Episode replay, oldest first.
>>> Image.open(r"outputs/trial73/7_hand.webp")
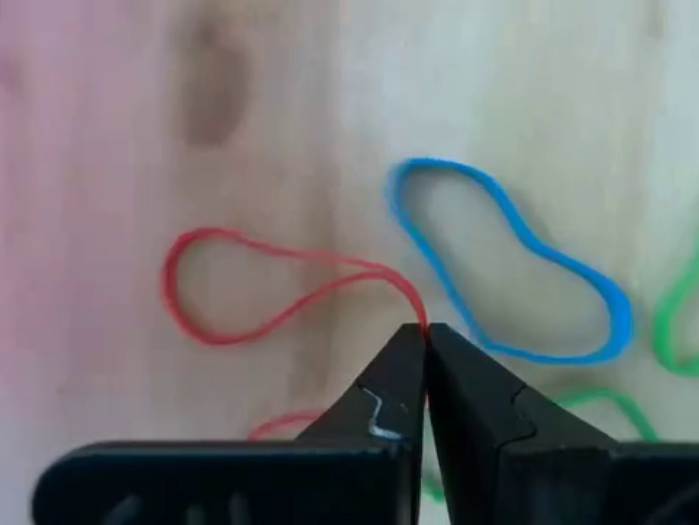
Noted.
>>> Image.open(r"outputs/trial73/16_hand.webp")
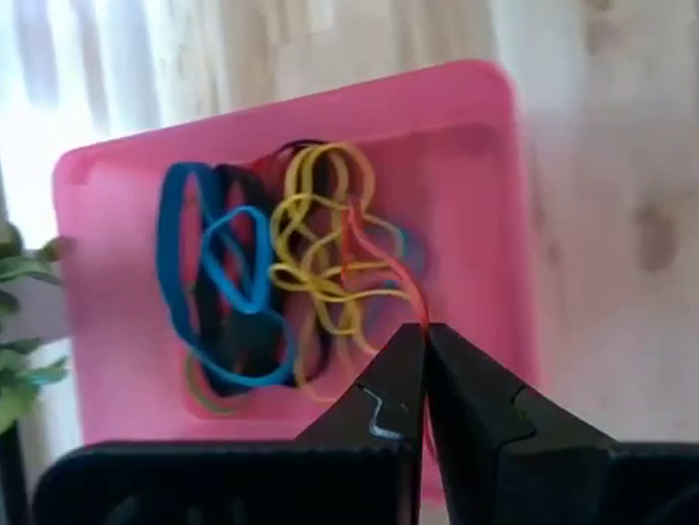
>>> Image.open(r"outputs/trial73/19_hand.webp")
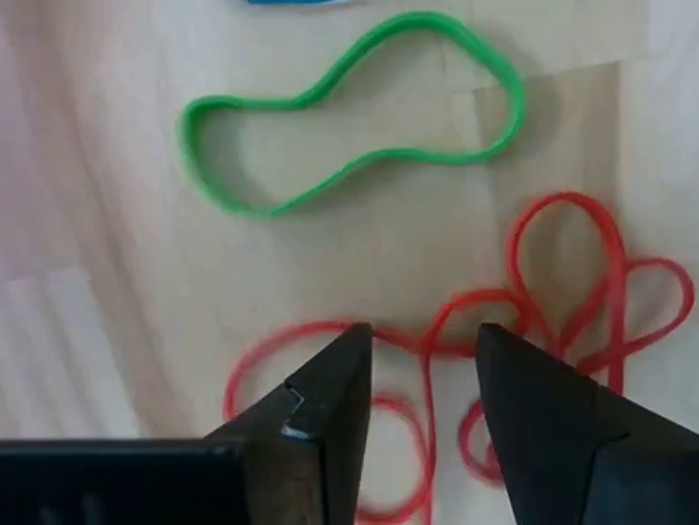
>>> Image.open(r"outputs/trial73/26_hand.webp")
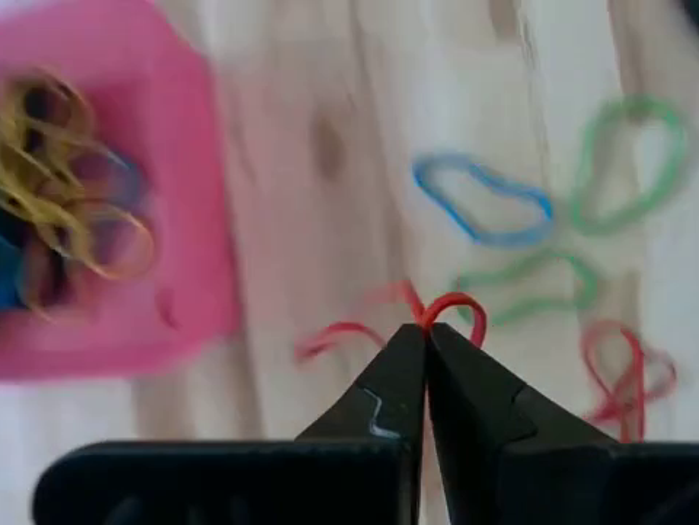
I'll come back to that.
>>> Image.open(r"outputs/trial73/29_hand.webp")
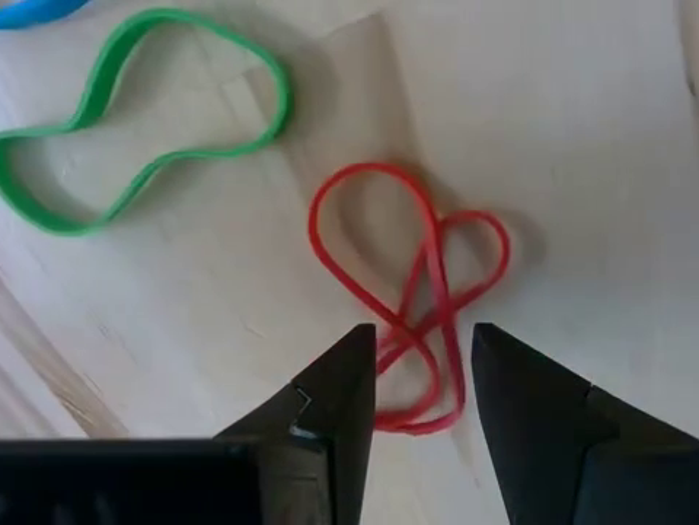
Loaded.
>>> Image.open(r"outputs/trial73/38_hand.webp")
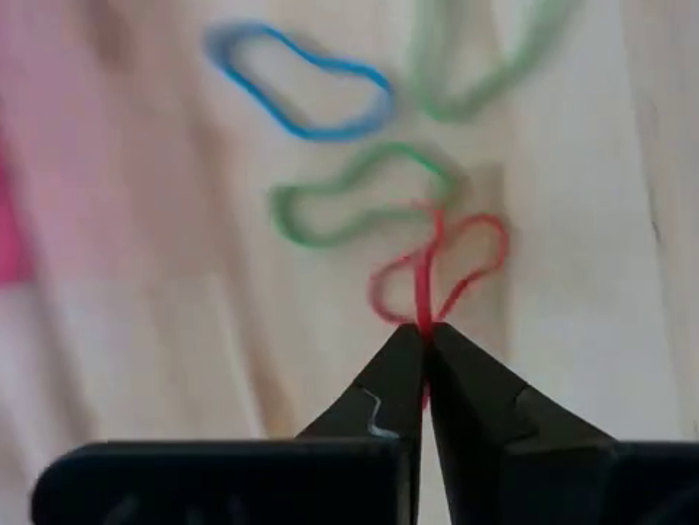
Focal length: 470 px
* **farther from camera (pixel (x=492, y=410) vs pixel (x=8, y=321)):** pixel (x=8, y=321)
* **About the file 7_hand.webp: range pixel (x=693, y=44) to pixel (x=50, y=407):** 7.6 in
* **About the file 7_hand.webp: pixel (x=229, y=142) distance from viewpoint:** 4.8 in
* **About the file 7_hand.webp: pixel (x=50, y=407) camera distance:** 5.0 in
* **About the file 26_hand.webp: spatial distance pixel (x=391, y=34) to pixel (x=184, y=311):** 7.9 in
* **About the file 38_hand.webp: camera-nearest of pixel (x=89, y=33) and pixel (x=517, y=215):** pixel (x=517, y=215)
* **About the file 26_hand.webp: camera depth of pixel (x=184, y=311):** 11.5 in
